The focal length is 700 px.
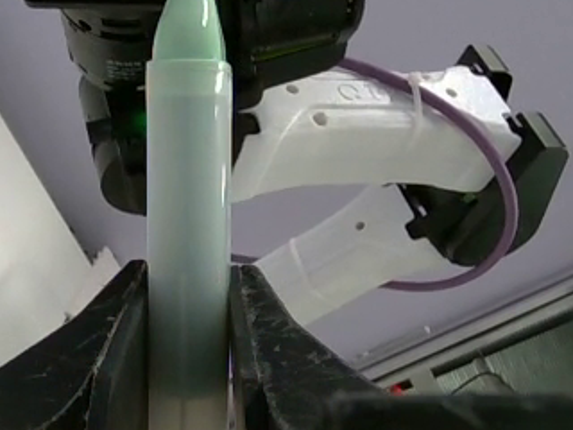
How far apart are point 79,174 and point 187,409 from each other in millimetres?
740

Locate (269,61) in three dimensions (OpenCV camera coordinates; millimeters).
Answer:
(-8, -67, 305)

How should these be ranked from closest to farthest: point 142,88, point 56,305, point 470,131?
point 142,88 → point 470,131 → point 56,305

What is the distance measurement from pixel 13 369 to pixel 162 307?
33mm

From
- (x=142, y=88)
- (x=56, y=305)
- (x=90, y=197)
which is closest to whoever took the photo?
(x=142, y=88)

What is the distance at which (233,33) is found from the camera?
0.28 m

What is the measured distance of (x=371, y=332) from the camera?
0.94m

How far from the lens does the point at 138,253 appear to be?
851 mm

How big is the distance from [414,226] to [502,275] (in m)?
0.47

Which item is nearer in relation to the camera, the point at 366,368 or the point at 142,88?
the point at 142,88

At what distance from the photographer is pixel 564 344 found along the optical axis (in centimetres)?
98.1

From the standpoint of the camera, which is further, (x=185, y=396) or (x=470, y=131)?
(x=470, y=131)

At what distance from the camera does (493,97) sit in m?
0.42

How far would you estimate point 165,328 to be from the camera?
10.6 centimetres

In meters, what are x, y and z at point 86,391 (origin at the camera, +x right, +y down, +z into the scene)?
(-0.023, 0.020, 0.079)

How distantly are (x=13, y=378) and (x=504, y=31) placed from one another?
2.606 ft

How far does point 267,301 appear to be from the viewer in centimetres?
11.5

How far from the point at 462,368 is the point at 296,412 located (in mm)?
996

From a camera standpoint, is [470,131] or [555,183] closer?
[470,131]

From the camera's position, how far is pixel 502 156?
41.8 centimetres

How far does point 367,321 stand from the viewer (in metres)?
0.94

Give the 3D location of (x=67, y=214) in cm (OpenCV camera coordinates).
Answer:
(-26.6, -0.1, 82.7)

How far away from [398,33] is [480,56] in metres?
0.36
